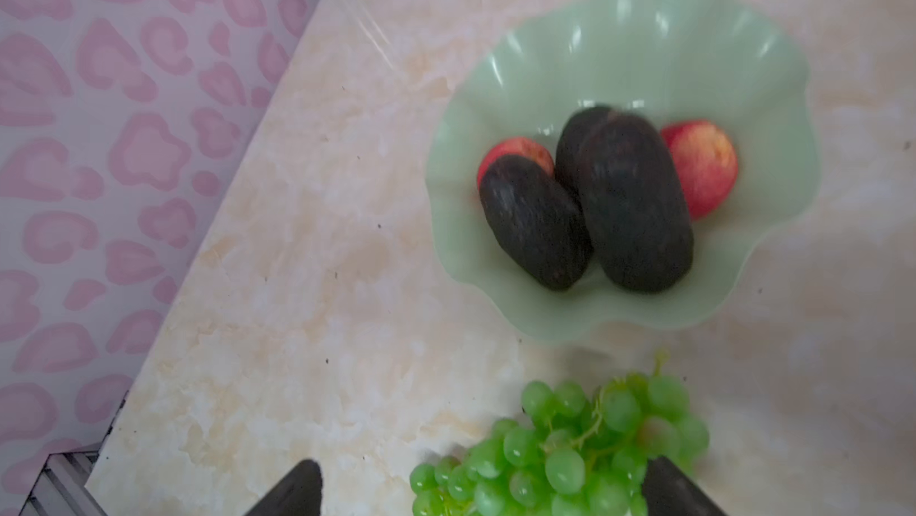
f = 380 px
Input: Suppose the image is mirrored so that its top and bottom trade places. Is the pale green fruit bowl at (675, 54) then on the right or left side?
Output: right
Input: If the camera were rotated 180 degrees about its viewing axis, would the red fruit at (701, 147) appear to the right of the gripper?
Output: no
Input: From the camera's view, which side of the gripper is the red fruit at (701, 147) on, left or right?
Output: right
